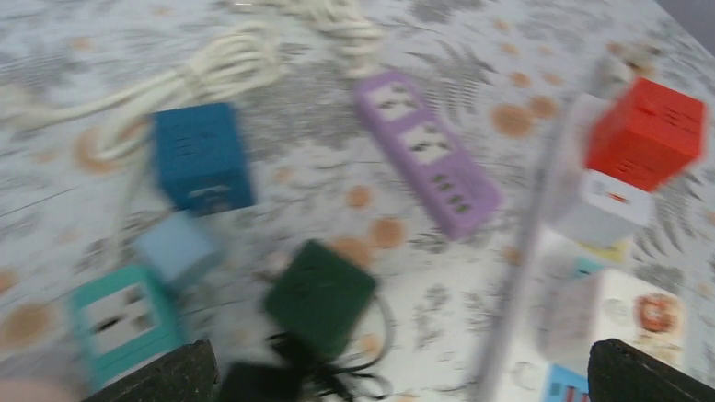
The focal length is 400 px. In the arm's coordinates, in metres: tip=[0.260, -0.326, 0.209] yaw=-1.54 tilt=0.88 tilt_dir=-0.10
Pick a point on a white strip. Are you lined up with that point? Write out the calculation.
White strip: at (526, 379)
Spot straight below the gripper: (356, 390)
Gap right in the picture ≈ 0.111 m
Gap up in the picture ≈ 0.007 m
Picture right, in the arm's axes = (cos(yaw), sin(yaw)) = (cos(-1.54), sin(-1.54)) = (0.031, -1.000)
Picture up, in the arm's axes = (-sin(yaw), cos(yaw)) = (1.000, 0.031)
Move = gap right · picture right + gap up · picture up = 0.111 · (0.031, -1.000) + 0.007 · (1.000, 0.031) = (0.010, -0.111) m
Goal = tip + move = (0.260, -0.326) + (0.010, -0.111) = (0.270, -0.437) m
Length of the move = √(0.010² + (-0.111)²) = 0.111 m
Lined up (within 0.02 m)? 0.111 ≥ 0.02, so no
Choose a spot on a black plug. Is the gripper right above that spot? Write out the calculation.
Black plug: at (258, 397)
Spot straight below the gripper: (356, 390)
Gap right in the picture ≈ -0.059 m
Gap up in the picture ≈ -0.005 m
Picture right, in the arm's axes = (cos(yaw), sin(yaw)) = (cos(-1.54), sin(-1.54)) = (0.031, -1.000)
Picture up, in the arm's axes = (-sin(yaw), cos(yaw)) = (1.000, 0.031)
Move = gap right · picture right + gap up · picture up = -0.059 · (0.031, -1.000) + (-0.005) · (1.000, 0.031) = (-0.007, 0.059) m
Goal = tip + move = (0.260, -0.326) + (-0.007, 0.059) = (0.253, -0.267) m
Length of the move = √((-0.007)² + 0.059²) = 0.059 m
Lined up (within 0.02 m)? 0.059 ≥ 0.02, so no
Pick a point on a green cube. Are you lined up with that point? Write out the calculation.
Green cube: at (319, 296)
Spot straight below the gripper: (356, 390)
Gap right in the picture ≈ -0.026 m
Gap up in the picture ≈ 0.051 m
Picture right, in the arm's axes = (cos(yaw), sin(yaw)) = (cos(-1.54), sin(-1.54)) = (0.031, -1.000)
Picture up, in the arm's axes = (-sin(yaw), cos(yaw)) = (1.000, 0.031)
Move = gap right · picture right + gap up · picture up = -0.026 · (0.031, -1.000) + 0.051 · (1.000, 0.031) = (0.050, 0.028) m
Goal = tip + move = (0.260, -0.326) + (0.050, 0.028) = (0.310, -0.298) m
Length of the move = √(0.050² + 0.028²) = 0.057 m
Lined up (within 0.02 m)? 0.057 ≥ 0.02, so no
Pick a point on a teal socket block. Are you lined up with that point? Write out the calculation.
Teal socket block: at (121, 322)
Spot straight below the gripper: (356, 390)
Gap right in the picture ≈ -0.150 m
Gap up in the picture ≈ 0.038 m
Picture right, in the arm's axes = (cos(yaw), sin(yaw)) = (cos(-1.54), sin(-1.54)) = (0.031, -1.000)
Picture up, in the arm's axes = (-sin(yaw), cos(yaw)) = (1.000, 0.031)
Move = gap right · picture right + gap up · picture up = -0.150 · (0.031, -1.000) + 0.038 · (1.000, 0.031) = (0.033, 0.151) m
Goal = tip + move = (0.260, -0.326) + (0.033, 0.151) = (0.293, -0.175) m
Length of the move = √(0.033² + 0.151²) = 0.155 m
Lined up (within 0.02 m)? 0.155 ≥ 0.02, so no
